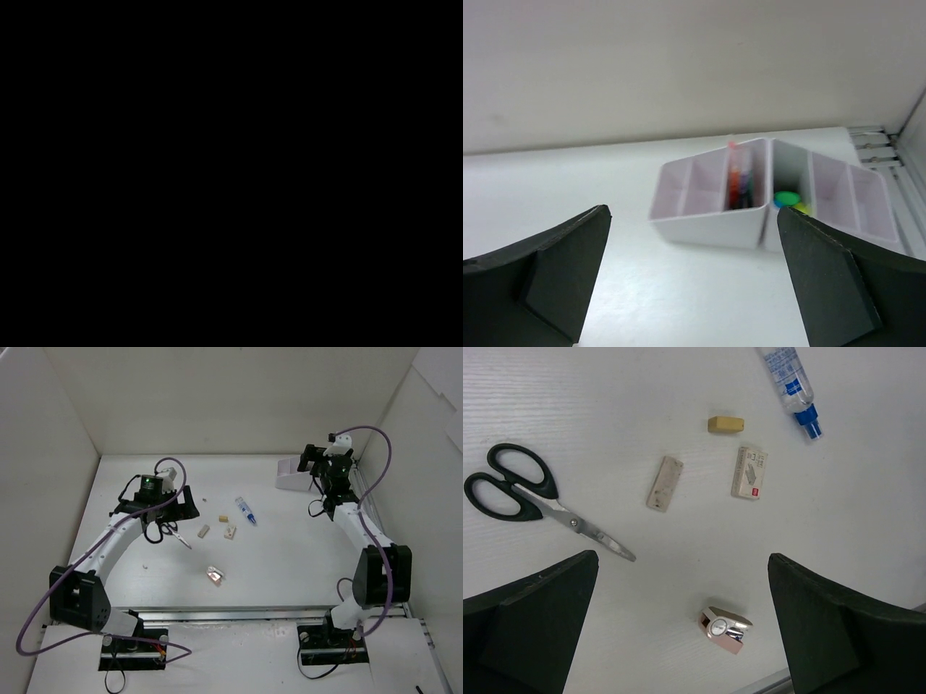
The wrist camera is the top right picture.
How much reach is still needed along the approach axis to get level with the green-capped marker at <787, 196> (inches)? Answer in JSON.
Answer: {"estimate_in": 4.9}
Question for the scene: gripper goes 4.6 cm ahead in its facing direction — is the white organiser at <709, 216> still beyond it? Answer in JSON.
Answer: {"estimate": true}
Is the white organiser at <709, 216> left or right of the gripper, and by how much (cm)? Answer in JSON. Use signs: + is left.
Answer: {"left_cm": -1.9}
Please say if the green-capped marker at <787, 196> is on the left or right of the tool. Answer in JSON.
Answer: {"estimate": "right"}
